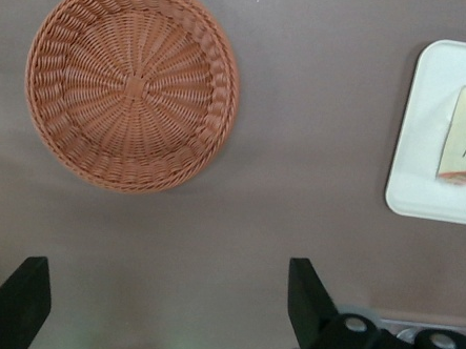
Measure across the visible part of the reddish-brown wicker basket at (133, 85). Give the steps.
Real size ≈ 28.9 cm
Edges: (25, 85), (238, 85)
Size in pixels = 238 - 25 = 213 px
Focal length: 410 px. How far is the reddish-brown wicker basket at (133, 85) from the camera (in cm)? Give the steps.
Distance from the camera = focal length * real size / size in pixels = 410 * 28.9 / 213 = 55.6 cm
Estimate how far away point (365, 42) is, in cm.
58.4
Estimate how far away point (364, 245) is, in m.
0.646
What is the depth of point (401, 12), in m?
0.574
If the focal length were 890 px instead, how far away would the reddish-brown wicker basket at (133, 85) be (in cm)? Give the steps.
Distance from the camera = focal length * real size / size in pixels = 890 * 28.9 / 213 = 120.8 cm
